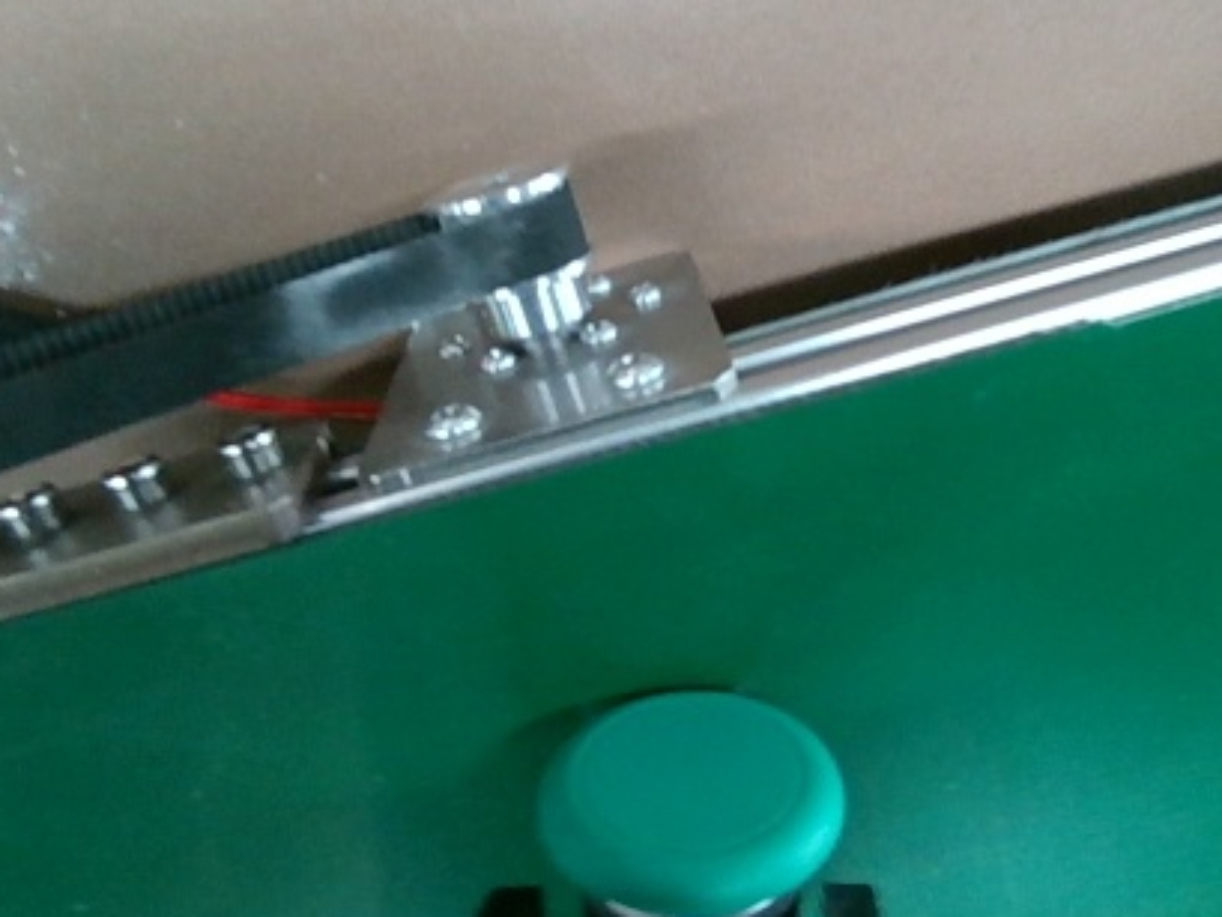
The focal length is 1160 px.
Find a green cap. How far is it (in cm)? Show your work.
Pixel: (697, 802)
Edge pixels: (539, 807), (844, 807)
Apparent size = 844 - 539 = 305 px
True size: about 3.8 cm
Distance = focal length * true size / apparent size = 1160 * 3.8 / 305 = 14.5 cm
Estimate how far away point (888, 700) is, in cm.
16.7
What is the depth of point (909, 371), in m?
0.145
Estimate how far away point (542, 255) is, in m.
0.161
